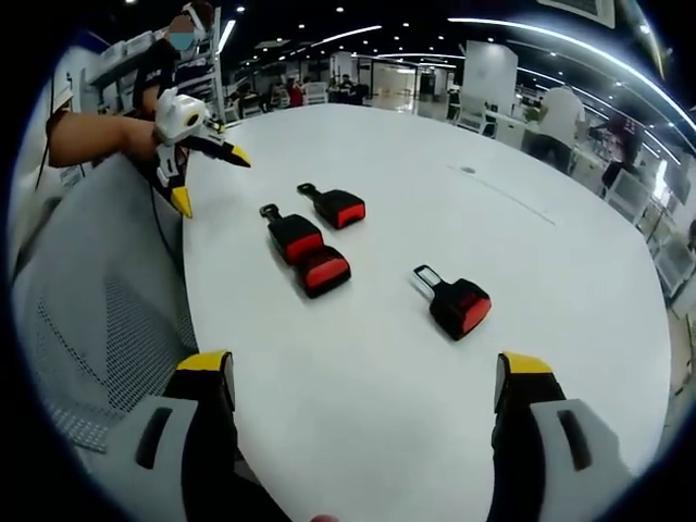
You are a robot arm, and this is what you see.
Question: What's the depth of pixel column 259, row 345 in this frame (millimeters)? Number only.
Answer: 199

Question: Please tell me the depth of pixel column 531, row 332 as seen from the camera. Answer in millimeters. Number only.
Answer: 208

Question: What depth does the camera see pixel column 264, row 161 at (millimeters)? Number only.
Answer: 554

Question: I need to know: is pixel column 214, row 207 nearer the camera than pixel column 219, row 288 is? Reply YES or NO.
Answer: NO

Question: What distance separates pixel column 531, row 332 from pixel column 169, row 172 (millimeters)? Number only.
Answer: 550

